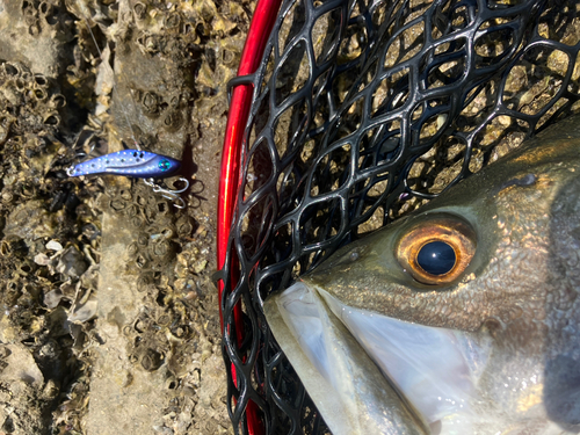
Operator: How long would a straight line from the treble hook at x=169, y=191 to point x=447, y=270 be? Tell me briefly.
Robot: Close to 13.7 centimeters.
Operator: How long would a straight line from point x=352, y=348 to point x=108, y=183 be? Tell me briefly.
Robot: Close to 16.1 centimeters.
Operator: What's the z-distance of the treble hook from the camera? Tell me briefly.
Robot: About 21.4 centimeters.
Operator: Compute the depth of point x=341, y=281 in camera coordinates. Tell me briefly.
Robot: Close to 12.6 centimeters.
